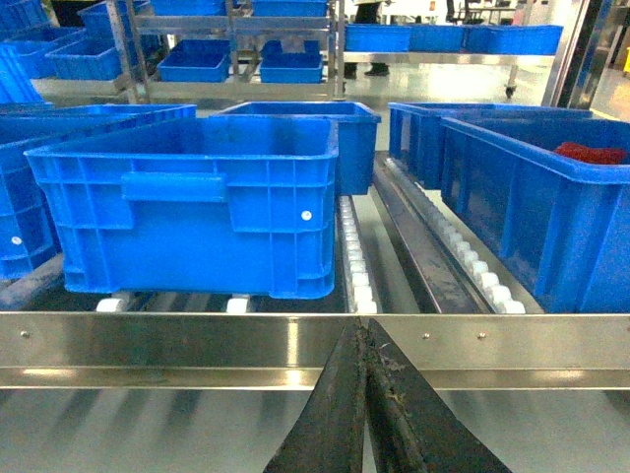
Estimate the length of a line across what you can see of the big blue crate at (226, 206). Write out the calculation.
Real span ≈ 30.3 cm
Edge pixels: (48, 201), (332, 209)
Apparent span = √((332 - 48)² + (209 - 201)²) = 284 px
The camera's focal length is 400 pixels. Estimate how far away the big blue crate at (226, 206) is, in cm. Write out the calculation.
Depth = focal length × real span / apparent span = 400 × 30.3 / 284 = 42.7 cm
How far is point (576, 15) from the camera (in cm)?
95.4
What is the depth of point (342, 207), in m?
0.804
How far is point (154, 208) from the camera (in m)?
0.409
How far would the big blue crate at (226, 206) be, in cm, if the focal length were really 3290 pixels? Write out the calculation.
Depth = focal length × real span / apparent span = 3290 × 30.3 / 284 = 351.0 cm
